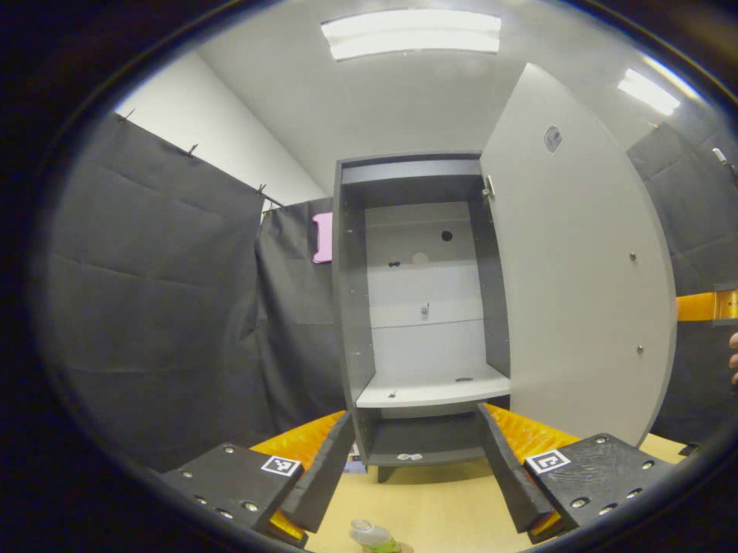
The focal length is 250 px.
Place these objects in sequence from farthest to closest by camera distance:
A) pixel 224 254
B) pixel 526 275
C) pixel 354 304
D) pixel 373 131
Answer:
pixel 373 131 > pixel 224 254 > pixel 354 304 > pixel 526 275

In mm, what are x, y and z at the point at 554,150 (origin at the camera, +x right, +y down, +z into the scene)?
(256, -212, 233)

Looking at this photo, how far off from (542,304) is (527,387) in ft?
0.64

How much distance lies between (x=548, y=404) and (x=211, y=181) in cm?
156.4

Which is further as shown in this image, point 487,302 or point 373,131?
point 373,131

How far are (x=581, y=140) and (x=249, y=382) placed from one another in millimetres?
1414

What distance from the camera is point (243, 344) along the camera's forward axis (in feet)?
3.46

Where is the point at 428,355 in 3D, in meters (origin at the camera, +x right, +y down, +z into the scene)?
(0.185, 0.291, 0.733)

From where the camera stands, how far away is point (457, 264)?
779 mm

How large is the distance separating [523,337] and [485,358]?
14.33 inches

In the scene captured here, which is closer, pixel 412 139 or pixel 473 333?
pixel 473 333

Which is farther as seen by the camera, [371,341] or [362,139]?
[362,139]

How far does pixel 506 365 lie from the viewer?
20.01 inches

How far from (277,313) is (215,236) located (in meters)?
0.55

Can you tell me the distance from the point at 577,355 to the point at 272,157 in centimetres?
262.7

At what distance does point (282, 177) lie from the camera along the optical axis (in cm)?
218.9

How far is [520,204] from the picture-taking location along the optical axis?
370 mm

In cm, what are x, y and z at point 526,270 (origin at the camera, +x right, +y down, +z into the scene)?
(28.2, -1.3, 37.9)

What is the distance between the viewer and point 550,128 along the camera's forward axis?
0.725ft

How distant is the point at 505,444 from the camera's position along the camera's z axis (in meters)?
0.08

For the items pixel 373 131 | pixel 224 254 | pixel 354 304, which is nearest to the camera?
pixel 354 304

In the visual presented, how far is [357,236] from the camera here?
0.73 m

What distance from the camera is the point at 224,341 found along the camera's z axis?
963 mm
